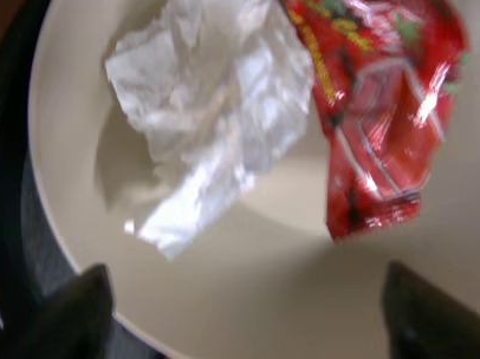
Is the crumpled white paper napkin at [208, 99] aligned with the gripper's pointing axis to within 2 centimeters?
no

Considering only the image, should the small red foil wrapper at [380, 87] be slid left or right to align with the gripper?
left

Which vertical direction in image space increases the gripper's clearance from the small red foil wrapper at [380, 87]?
down

